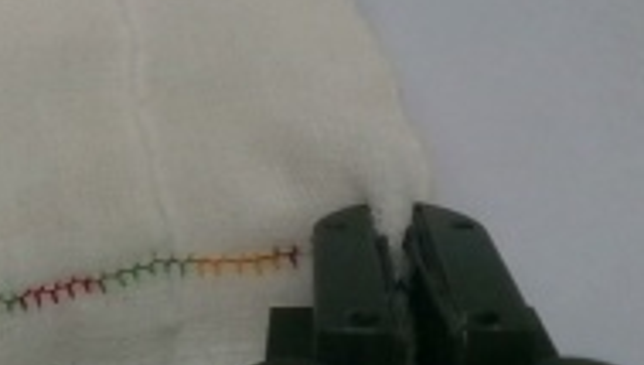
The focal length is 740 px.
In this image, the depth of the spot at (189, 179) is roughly 5.5 inches.
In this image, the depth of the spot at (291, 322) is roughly 3.6 inches.
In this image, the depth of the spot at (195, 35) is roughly 6.5 inches.
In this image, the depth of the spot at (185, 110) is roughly 6.0 inches.
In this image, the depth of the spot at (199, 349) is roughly 4.7 inches.
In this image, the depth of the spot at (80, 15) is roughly 6.5 inches.
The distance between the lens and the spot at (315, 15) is 6.8 inches.
